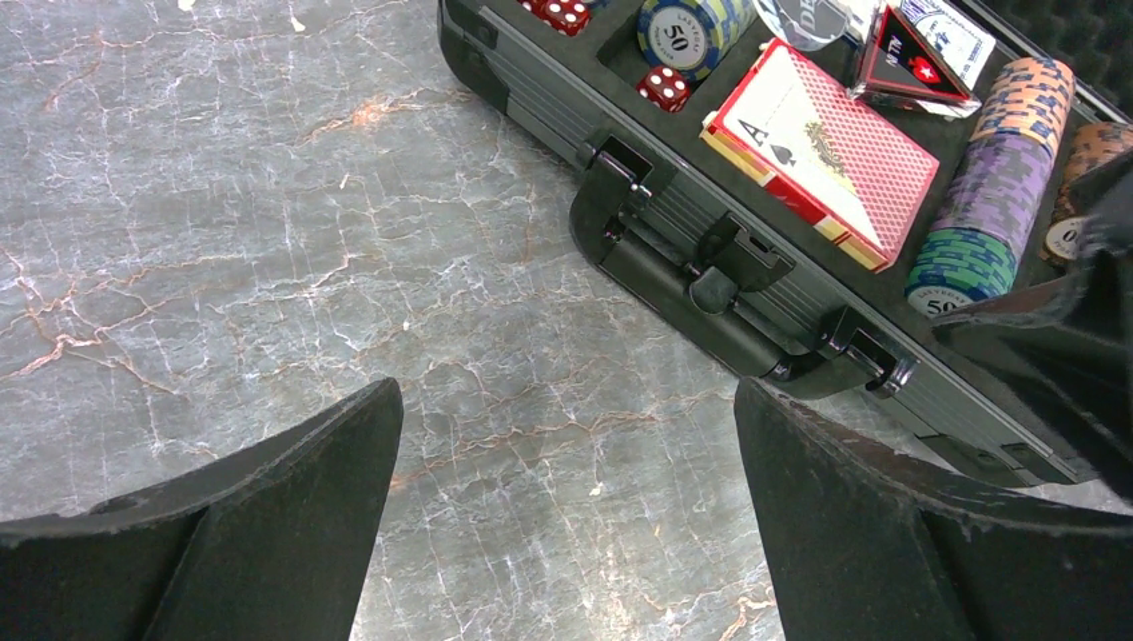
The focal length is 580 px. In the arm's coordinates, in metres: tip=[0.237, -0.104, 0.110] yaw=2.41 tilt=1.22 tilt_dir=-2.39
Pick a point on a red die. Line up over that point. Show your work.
Red die: at (663, 86)
Where the gripper would land: (514, 441)
Gap right in the image ≈ 0.048 m
Gap up in the image ≈ 0.138 m
Image right, in the arm's axes = (cos(yaw), sin(yaw)) = (cos(2.41), sin(2.41)) = (-0.744, 0.668)
Image up, in the arm's axes = (-sin(yaw), cos(yaw)) = (-0.668, -0.744)
Move = gap right · image right + gap up · image up = 0.048 · (-0.744, 0.668) + 0.138 · (-0.668, -0.744) = (-0.128, -0.071) m
Goal = tip + move = (0.237, -0.104) + (-0.128, -0.071) = (0.109, -0.175) m
Distance to move = √((-0.128)² + (-0.071)²) = 0.146 m
Lined up to begin with (within 0.02 m)? 0.146 ≥ 0.02, so no
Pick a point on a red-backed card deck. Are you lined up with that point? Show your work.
Red-backed card deck: at (808, 140)
Where the gripper would land: (514, 441)
Gap right in the image ≈ 0.105 m
Gap up in the image ≈ 0.112 m
Image right, in the arm's axes = (cos(yaw), sin(yaw)) = (cos(2.41), sin(2.41)) = (-0.744, 0.668)
Image up, in the arm's axes = (-sin(yaw), cos(yaw)) = (-0.668, -0.744)
Move = gap right · image right + gap up · image up = 0.105 · (-0.744, 0.668) + 0.112 · (-0.668, -0.744) = (-0.153, -0.013) m
Goal = tip + move = (0.237, -0.104) + (-0.153, -0.013) = (0.084, -0.117) m
Distance to move = √((-0.153)² + (-0.013)²) = 0.154 m
Lined up (within 0.02 m)? 0.154 ≥ 0.02, so no
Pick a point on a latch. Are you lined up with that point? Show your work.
Latch: at (738, 266)
Where the gripper would land: (514, 441)
Gap right in the image ≈ 0.078 m
Gap up in the image ≈ 0.062 m
Image right, in the arm's axes = (cos(yaw), sin(yaw)) = (cos(2.41), sin(2.41)) = (-0.744, 0.668)
Image up, in the arm's axes = (-sin(yaw), cos(yaw)) = (-0.668, -0.744)
Move = gap right · image right + gap up · image up = 0.078 · (-0.744, 0.668) + 0.062 · (-0.668, -0.744) = (-0.099, 0.006) m
Goal = tip + move = (0.237, -0.104) + (-0.099, 0.006) = (0.138, -0.098) m
Distance to move = √((-0.099)² + 0.006²) = 0.099 m
Lined up (within 0.02 m)? 0.099 ≥ 0.02, so no
